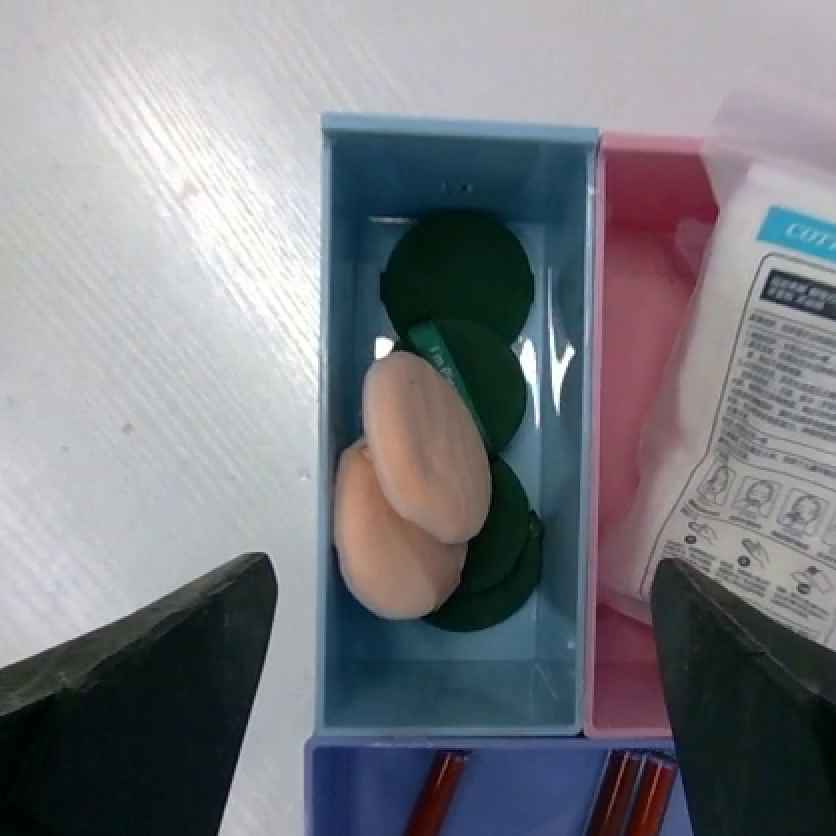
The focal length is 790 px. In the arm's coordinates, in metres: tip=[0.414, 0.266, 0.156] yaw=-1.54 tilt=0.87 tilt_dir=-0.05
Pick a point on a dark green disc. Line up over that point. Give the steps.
Dark green disc: pixel (469, 611)
Spot straight below the gripper: (445, 540)
Offset right in the image ≈ 0.010 m
Offset up in the image ≈ -0.029 m
Image right, in the arm's axes = (cos(yaw), sin(yaw)) = (cos(-1.54), sin(-1.54)) = (0.031, -1.000)
Image up, in the arm's axes = (-sin(yaw), cos(yaw)) = (1.000, 0.031)
Move = offset right * image right + offset up * image up = 0.010 * (0.031, -1.000) + (-0.029) * (1.000, 0.031) = (-0.029, -0.011) m
New position = tip + move = (0.414, 0.266) + (-0.029, -0.011) = (0.385, 0.255) m
Distance to move = sqrt((-0.029)^2 + (-0.011)^2) = 0.031 m
Lined up to begin with (within 0.02 m)? 0.031 >= 0.02, so no
